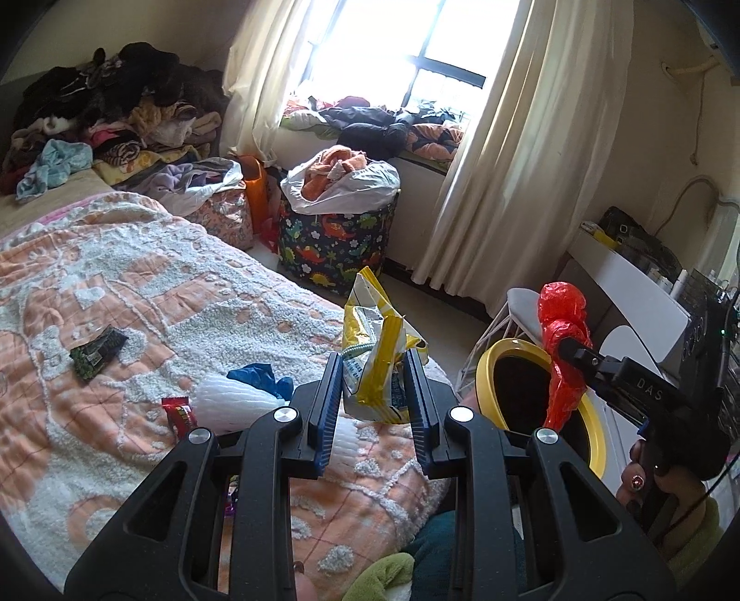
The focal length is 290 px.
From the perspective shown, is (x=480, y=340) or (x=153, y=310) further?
(x=480, y=340)

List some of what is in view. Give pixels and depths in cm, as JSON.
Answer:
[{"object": "yellow snack bag", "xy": [377, 356], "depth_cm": 10.7}]

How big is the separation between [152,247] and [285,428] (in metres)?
0.460

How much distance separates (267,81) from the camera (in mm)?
1162

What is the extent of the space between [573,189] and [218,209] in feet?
5.252

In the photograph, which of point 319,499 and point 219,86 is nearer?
point 319,499

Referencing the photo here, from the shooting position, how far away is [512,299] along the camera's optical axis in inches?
32.48

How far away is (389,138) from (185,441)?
4.676 feet

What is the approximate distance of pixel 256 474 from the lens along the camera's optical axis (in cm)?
5.4

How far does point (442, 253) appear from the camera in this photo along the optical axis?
1.306m

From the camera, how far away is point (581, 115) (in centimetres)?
79.2

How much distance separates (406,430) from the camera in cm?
27.0

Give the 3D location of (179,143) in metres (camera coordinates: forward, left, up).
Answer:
(1.121, 1.028, 0.819)

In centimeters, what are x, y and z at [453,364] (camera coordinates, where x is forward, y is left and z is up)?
(115.4, -35.6, -29.8)

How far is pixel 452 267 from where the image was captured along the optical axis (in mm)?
1337

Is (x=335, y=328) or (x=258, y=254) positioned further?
(x=258, y=254)

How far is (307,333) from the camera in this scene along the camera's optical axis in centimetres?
34.5

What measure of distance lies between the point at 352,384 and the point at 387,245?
129.9 centimetres
